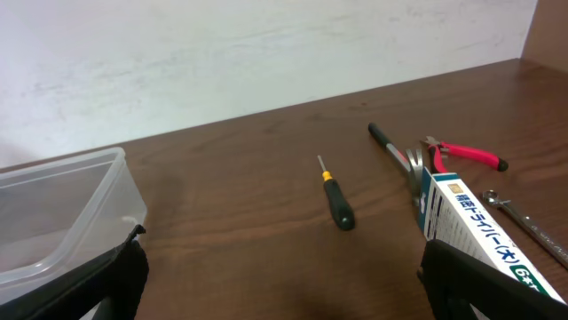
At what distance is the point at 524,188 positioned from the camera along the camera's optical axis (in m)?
0.314

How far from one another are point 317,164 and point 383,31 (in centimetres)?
31.9

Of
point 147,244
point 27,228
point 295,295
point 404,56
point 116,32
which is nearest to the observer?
point 295,295

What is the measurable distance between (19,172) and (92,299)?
0.401 metres

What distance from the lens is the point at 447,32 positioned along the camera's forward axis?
1.863ft

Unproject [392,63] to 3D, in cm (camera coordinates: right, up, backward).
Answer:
(23.0, 19.6, -59.2)

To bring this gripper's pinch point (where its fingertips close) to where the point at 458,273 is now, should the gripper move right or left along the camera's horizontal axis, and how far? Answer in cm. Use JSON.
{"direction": "right", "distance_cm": 4.7}

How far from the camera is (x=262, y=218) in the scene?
1.153 ft

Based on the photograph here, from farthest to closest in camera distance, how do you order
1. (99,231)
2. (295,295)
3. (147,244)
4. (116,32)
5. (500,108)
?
(116,32)
(500,108)
(147,244)
(99,231)
(295,295)

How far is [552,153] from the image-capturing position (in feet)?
1.159

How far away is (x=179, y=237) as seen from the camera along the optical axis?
348mm

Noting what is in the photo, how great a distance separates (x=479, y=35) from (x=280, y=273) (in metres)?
0.616

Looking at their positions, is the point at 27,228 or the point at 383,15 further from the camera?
the point at 383,15

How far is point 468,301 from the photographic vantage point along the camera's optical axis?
0.241 feet

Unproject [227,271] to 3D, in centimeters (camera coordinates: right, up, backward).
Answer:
(-5.5, -11.6, -29.5)

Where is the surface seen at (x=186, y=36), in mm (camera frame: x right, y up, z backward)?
(-173, 224, -524)

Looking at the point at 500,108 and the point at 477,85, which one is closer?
the point at 500,108

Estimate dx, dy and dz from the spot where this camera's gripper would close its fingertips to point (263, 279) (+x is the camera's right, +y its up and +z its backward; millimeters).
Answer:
(-18, -83, -185)

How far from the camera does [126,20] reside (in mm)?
500

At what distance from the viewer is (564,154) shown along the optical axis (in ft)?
1.143

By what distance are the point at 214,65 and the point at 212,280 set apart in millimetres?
410

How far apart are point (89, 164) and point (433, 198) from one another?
1.287 ft

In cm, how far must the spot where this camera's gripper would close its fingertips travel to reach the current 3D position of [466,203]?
18.6

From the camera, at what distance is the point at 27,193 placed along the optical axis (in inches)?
14.28

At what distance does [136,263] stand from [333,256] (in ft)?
0.757

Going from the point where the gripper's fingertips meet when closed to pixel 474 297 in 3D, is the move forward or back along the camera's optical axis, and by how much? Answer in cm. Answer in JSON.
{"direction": "back", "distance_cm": 2.5}

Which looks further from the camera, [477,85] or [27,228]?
[477,85]
